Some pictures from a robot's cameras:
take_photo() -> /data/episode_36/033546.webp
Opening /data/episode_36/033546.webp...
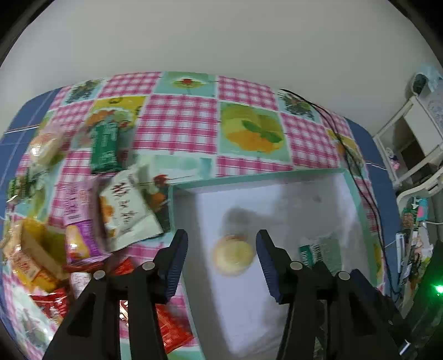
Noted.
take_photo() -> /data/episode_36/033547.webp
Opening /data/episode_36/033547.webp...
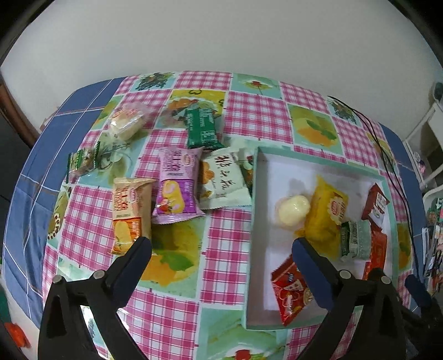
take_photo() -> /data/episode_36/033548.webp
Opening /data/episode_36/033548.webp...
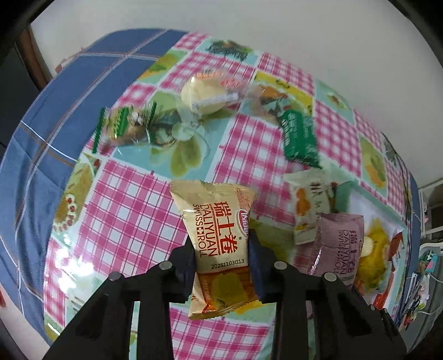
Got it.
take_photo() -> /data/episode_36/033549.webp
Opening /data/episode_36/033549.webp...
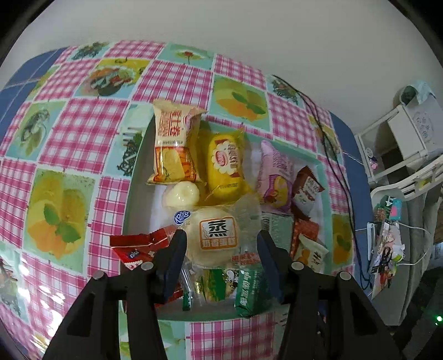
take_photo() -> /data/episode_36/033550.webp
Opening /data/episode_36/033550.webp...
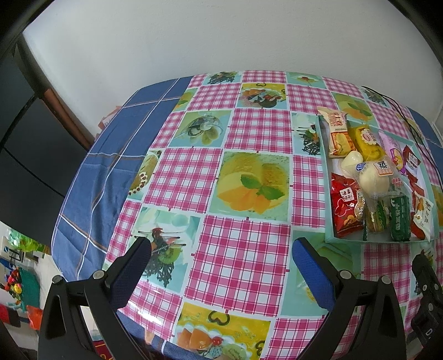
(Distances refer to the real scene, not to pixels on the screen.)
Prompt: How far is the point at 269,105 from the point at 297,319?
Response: 39.5 centimeters.

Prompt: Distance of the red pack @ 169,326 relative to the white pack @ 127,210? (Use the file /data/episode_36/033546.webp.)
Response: 13.3 centimeters.

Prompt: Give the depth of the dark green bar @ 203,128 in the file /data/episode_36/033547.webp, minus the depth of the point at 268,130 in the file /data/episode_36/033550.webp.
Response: -6.3 centimeters.

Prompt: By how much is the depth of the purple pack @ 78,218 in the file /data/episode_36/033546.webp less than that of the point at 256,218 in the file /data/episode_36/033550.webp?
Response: 9.7 centimeters.

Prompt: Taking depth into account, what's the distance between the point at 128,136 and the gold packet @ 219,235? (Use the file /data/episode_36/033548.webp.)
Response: 14.5 centimeters.

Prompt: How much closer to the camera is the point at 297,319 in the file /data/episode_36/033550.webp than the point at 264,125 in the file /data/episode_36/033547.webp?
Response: 13.2 centimeters.

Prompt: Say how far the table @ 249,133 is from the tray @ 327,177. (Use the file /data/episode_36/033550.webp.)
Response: 16.7 centimeters.

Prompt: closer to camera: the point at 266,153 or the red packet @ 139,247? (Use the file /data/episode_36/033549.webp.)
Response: The red packet @ 139,247.

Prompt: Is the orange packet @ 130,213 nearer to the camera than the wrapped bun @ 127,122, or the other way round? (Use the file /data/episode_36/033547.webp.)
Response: The orange packet.

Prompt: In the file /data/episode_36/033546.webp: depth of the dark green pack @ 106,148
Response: 17.7 centimeters.

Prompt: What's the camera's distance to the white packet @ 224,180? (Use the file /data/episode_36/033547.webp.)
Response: 21.5 centimeters.

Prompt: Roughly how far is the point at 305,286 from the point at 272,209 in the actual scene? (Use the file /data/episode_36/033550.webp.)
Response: 11.7 centimeters.

